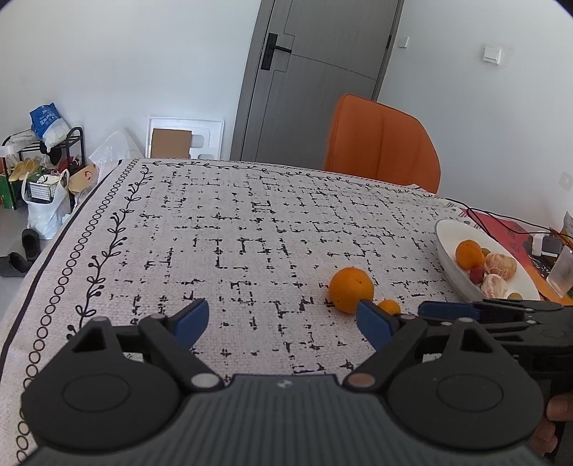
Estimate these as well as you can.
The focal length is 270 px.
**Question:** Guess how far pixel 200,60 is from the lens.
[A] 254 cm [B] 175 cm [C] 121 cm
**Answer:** [C]

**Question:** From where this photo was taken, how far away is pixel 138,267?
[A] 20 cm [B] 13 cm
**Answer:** [A]

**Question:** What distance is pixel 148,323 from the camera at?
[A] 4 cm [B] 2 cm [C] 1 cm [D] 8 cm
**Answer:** [D]

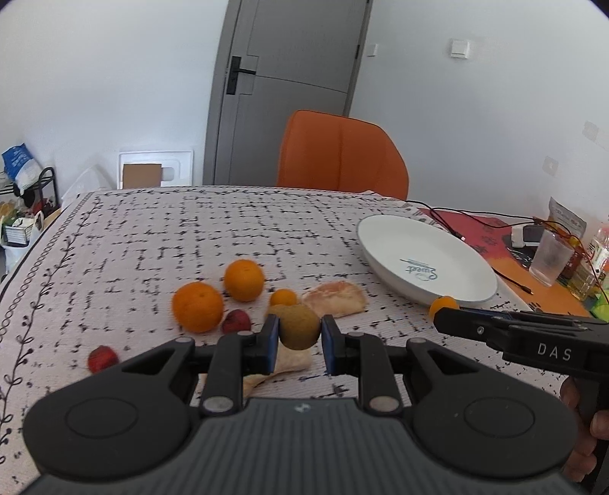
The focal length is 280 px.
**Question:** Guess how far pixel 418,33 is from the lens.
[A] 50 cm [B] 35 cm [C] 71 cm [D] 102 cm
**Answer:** [D]

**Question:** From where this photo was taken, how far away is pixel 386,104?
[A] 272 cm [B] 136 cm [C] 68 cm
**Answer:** [B]

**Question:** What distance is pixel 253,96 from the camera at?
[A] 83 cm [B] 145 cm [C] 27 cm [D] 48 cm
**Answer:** [B]

